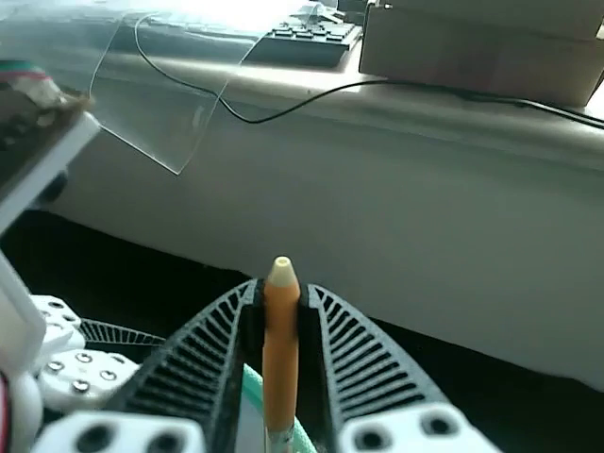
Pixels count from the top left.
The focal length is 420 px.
- Distance (the orange pen at pixel x=280, y=359, the point at x=583, y=175) (inches): 13
- Distance (the point at x=158, y=439, the point at x=557, y=333) (inches): 19
- Distance (the point at x=394, y=106, the point at x=394, y=290) (inches): 8
- Distance (the point at x=336, y=154, the point at x=140, y=257) (inches): 13
- the point at x=394, y=106 camera distance (inches): 15
